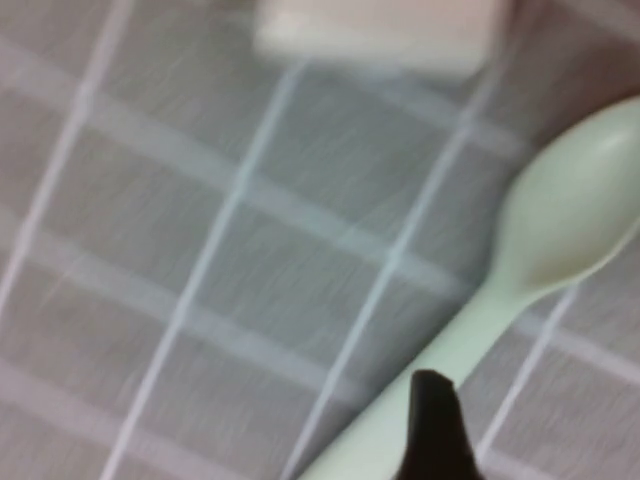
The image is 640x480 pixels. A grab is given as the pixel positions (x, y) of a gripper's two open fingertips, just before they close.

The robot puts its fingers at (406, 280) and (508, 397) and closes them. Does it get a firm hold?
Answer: Yes

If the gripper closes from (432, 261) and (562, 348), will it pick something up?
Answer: Yes

